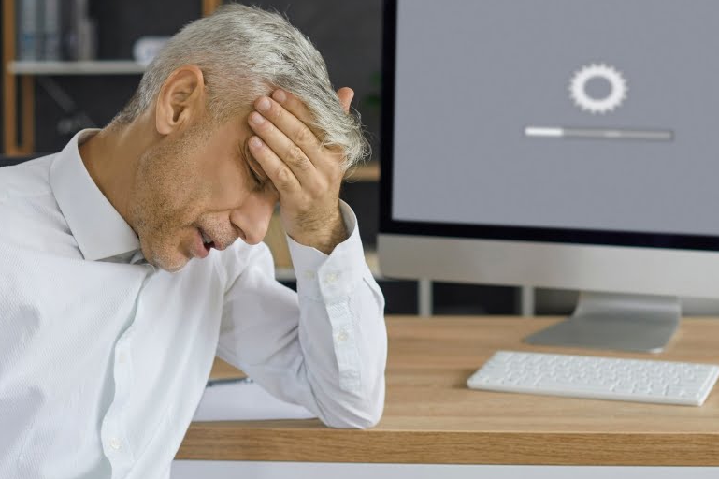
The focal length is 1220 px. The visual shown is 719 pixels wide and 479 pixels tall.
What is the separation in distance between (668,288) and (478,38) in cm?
41

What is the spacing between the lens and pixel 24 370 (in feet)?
3.45

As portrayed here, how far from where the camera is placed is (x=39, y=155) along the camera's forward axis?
142 centimetres

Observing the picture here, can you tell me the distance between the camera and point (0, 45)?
5.22 meters

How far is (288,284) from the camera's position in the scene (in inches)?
171

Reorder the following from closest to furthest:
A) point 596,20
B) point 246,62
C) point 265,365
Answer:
point 246,62 < point 265,365 < point 596,20

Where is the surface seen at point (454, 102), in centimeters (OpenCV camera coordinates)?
(13, -18, 162)

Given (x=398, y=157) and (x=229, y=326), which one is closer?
(x=229, y=326)

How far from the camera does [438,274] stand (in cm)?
164

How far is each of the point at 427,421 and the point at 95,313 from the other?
35cm

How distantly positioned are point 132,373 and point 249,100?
0.27m

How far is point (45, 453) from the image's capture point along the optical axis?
107 cm

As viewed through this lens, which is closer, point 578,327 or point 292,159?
point 292,159

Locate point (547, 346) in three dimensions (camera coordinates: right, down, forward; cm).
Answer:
(24, 14, 155)

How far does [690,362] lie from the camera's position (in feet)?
4.77

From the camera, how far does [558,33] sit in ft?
5.19

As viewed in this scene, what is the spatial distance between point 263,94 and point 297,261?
0.19m

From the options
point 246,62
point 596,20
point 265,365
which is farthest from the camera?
point 596,20

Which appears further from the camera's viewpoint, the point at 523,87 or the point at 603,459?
the point at 523,87

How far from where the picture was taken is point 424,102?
163 centimetres

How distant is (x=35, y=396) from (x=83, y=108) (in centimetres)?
427

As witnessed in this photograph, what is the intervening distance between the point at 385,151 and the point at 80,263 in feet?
2.10

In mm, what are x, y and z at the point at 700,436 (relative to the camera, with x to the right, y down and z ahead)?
(330, 191, 1164)
